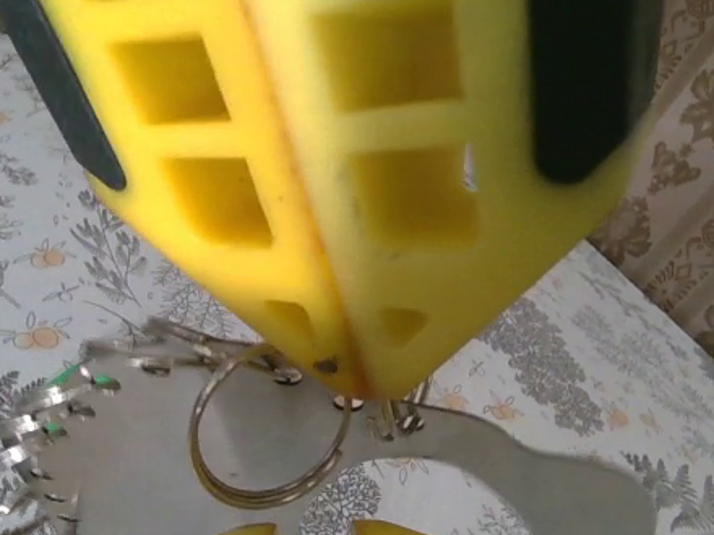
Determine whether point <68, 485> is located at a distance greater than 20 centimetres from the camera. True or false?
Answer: False
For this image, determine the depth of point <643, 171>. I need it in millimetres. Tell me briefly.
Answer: The estimated depth of point <643, 171> from the camera is 610 millimetres.
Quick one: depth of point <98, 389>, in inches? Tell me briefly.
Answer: Seen from the camera, point <98, 389> lies at a depth of 3 inches.
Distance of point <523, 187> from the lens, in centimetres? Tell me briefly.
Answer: The range from the camera to point <523, 187> is 5 centimetres.
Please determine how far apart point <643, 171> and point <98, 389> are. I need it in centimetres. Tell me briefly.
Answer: The direct distance between point <643, 171> and point <98, 389> works out to 61 centimetres.
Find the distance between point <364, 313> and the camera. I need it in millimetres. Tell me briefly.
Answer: Looking through the camera, point <364, 313> is about 61 millimetres away.
